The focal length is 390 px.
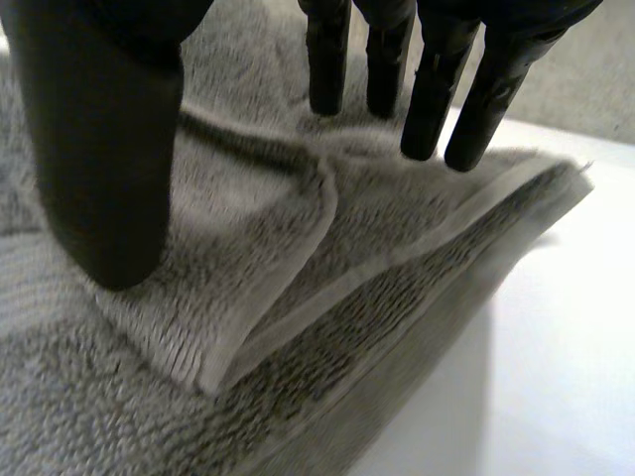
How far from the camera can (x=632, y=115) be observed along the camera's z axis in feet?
1.657

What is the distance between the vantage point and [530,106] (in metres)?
0.548

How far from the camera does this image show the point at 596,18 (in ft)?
1.574

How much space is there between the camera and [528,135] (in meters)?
0.515

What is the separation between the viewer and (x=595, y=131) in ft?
1.732

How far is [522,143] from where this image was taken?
493 mm

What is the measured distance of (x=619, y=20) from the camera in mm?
472

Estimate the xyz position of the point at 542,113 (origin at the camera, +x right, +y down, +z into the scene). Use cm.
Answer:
(32.1, -17.1, 54.5)

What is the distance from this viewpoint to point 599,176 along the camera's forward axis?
0.419 m

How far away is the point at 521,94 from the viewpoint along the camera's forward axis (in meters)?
0.546

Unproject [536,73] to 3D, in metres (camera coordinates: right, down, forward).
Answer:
(0.303, -0.220, 0.528)
